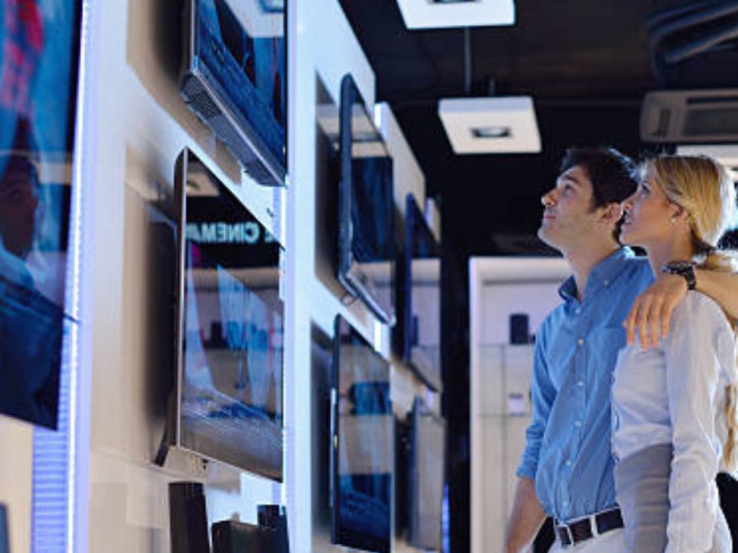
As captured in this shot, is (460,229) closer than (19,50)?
No

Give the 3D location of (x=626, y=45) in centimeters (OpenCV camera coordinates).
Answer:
(123, -110, 748)

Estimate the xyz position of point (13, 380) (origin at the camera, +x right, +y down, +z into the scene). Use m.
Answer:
(-0.48, 0.14, 2.14)

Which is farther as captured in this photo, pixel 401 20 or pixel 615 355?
pixel 401 20

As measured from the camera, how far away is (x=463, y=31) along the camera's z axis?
7.17 meters

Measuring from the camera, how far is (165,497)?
302 centimetres

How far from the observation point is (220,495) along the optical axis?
334 centimetres

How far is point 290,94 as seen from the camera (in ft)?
14.0

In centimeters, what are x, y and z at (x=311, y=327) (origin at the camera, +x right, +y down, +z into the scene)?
(-17, 15, 455)

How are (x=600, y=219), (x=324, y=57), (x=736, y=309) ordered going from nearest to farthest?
(x=736, y=309) < (x=600, y=219) < (x=324, y=57)

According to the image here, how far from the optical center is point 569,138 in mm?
7986

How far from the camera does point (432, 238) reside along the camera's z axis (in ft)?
23.9

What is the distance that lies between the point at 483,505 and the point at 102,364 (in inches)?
239

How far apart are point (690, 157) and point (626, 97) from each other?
526cm

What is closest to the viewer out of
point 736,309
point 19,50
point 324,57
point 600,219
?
point 19,50

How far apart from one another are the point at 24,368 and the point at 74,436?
12.8 inches

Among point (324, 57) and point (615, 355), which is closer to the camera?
point (615, 355)

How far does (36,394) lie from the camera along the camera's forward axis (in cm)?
224

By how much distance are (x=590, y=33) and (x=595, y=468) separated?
4.82 metres

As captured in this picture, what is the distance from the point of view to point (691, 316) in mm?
2609

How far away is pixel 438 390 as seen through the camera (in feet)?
24.3

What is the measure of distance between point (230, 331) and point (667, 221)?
94 cm

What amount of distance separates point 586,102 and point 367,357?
3168 millimetres
